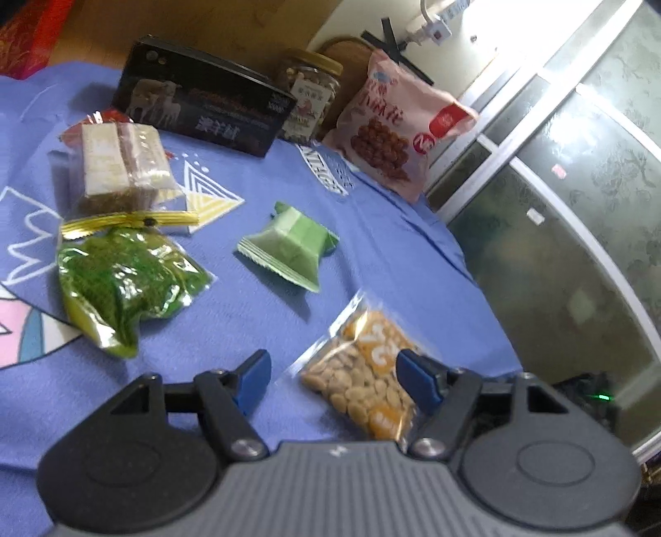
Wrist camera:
> Which is more close to camera, the blue tablecloth at (383,256) or the black box at (198,103)? Tell me briefly.
Closer: the black box
> Which is more close to camera, the wrapped cake slab at (119,160) or the spot at (265,371)? Tell me briefly.
Closer: the spot at (265,371)
> Which is more close to camera, the small green packet at (289,244) or the gold-lidded jar at (310,100)? Tell me briefly.
Closer: the small green packet
> Which is more close to camera, the pink snack bag at (392,136) or the green-filled bag at (123,281)? Tell me briefly.
Closer: the green-filled bag
> Which is more close to camera, the spot at (497,167) or the spot at (449,287)? Tell me briefly.
Closer: the spot at (449,287)
> Which is more close to camera, the spot at (406,515) or the spot at (525,420)? Tell me briefly.
Closer: the spot at (406,515)
> depth from camera for the spot at (318,104)
(Unit: meters) Tell me briefly.
Roughly 0.433 m from the viewpoint.
